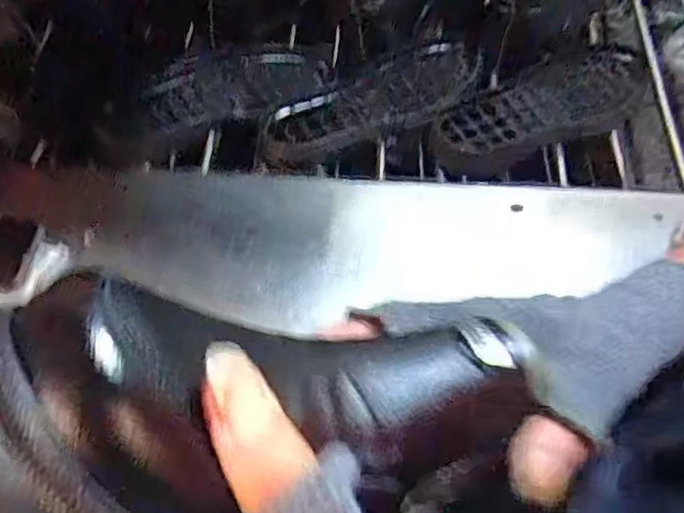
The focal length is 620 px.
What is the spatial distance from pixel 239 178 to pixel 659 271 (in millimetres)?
426

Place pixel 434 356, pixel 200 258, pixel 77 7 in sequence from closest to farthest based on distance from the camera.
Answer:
1. pixel 434 356
2. pixel 200 258
3. pixel 77 7

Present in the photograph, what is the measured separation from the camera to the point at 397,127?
2.324ft

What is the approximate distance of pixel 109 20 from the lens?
672 millimetres

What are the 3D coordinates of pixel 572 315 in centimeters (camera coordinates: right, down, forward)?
(10.8, 2.8, 29.7)

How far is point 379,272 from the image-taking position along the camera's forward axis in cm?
60.7

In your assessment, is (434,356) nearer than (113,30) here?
Yes

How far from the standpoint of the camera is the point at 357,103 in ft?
2.41

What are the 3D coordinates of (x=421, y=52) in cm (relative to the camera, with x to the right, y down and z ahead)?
(9.2, -23.8, 73.9)

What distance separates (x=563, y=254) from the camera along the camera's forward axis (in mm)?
613

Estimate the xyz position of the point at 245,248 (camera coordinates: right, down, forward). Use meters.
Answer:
(-0.092, -0.008, 0.591)

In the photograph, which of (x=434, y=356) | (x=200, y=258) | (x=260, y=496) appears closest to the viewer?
(x=260, y=496)

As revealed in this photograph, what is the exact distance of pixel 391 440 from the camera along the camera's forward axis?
0.22 metres

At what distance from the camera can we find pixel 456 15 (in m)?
0.84

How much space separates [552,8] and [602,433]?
620 mm

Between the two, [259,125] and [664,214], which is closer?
[664,214]

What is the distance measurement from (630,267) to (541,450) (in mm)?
427

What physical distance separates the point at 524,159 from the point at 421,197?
16.1 centimetres

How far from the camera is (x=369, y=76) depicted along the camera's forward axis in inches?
29.51

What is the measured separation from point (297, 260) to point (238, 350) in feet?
1.39

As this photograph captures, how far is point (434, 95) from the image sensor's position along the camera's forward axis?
0.76 meters

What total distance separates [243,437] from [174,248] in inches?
18.02
